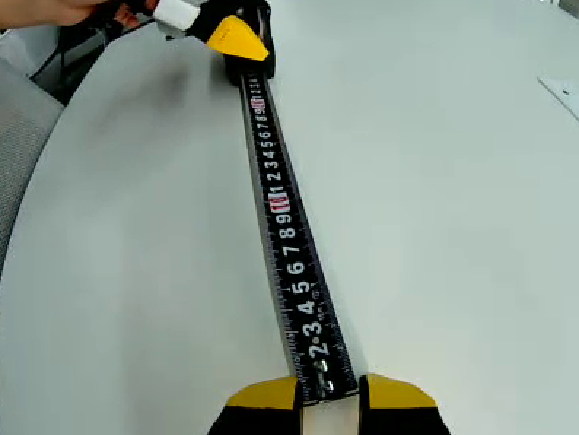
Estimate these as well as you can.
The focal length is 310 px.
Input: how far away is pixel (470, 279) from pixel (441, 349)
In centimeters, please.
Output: 3.8 centimeters
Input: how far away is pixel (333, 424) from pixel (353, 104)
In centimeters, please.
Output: 20.4 centimeters
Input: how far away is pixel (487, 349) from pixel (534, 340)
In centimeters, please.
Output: 2.7 centimeters
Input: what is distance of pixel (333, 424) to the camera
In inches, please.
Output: 4.2 inches
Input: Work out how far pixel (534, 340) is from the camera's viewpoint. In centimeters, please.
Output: 10.3 centimeters
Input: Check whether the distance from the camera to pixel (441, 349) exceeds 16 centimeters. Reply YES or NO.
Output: NO
